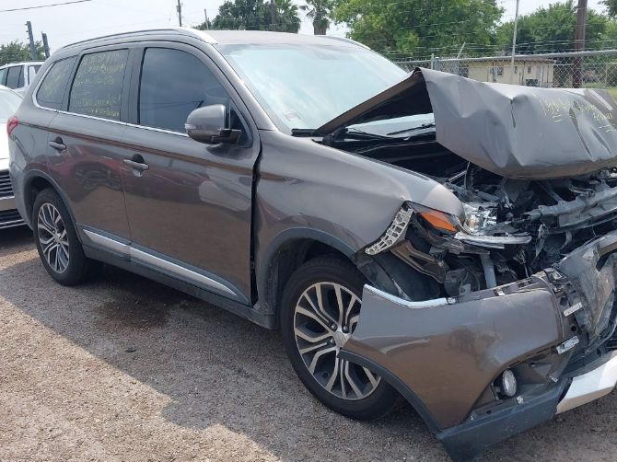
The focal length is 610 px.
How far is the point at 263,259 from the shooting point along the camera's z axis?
11.2 ft

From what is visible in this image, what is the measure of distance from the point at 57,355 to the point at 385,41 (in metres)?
42.1

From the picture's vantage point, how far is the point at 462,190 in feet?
9.77

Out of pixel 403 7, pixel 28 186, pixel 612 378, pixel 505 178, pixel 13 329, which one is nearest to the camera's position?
pixel 612 378

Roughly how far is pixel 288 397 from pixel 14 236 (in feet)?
17.6

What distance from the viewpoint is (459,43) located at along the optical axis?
42760mm

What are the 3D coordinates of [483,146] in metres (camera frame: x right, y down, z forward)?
(0.83, -0.40, 2.85)

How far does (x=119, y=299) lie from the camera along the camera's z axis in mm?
5153

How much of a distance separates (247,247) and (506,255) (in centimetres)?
146

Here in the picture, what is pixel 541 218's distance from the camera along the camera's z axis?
9.24ft

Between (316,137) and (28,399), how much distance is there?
2259 millimetres

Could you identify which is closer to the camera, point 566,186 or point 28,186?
point 566,186

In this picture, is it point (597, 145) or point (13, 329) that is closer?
point (597, 145)

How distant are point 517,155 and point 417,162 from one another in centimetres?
87

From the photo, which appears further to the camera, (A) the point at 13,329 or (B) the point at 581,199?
(A) the point at 13,329

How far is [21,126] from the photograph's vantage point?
5.53m

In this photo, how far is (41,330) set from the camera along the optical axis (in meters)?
4.58

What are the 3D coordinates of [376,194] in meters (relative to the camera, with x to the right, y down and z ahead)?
(0.32, -0.17, 2.84)

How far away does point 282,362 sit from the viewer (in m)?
3.90

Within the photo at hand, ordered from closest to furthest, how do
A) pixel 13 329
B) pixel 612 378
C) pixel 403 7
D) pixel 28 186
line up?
pixel 612 378
pixel 13 329
pixel 28 186
pixel 403 7

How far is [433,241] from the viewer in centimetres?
265

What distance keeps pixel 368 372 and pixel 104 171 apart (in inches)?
101

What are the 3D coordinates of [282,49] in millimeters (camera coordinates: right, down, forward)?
(-175, -1229, 4140)
